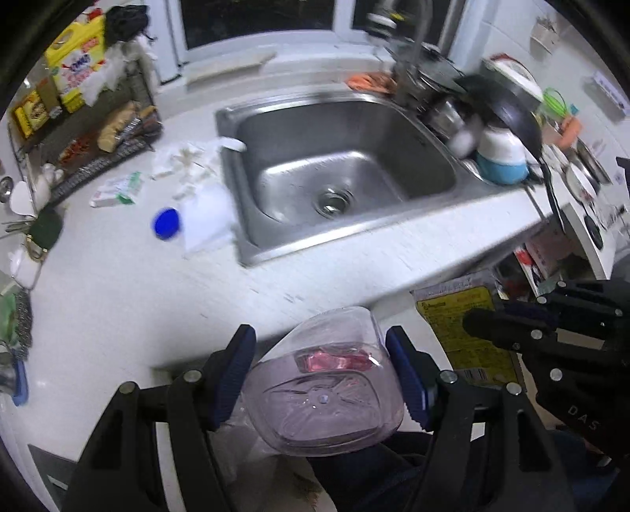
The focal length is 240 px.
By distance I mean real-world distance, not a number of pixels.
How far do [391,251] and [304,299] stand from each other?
0.123 meters

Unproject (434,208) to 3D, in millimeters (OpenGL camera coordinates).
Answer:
(172, 82, -324)

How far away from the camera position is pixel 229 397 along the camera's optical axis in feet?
0.231

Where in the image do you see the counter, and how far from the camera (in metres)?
[118, 315], 0.224 metres

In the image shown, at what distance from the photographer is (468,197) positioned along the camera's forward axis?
1.132 feet

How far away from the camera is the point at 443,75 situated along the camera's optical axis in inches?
17.28

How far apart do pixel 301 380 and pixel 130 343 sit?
26.7cm

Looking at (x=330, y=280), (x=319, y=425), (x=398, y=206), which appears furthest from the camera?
(x=398, y=206)

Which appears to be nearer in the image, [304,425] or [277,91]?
[304,425]

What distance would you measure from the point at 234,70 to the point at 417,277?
22.39 inches

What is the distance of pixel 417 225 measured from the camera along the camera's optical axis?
0.309 m

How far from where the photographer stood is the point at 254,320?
24.1 centimetres

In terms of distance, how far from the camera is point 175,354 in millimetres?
216

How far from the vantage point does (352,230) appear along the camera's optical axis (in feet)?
0.966

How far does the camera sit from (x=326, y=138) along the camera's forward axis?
56.4 cm

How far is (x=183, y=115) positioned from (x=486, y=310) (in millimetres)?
634

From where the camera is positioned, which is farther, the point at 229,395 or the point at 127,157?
the point at 127,157

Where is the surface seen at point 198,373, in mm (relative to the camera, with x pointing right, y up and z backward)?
(-41, -38, -69)
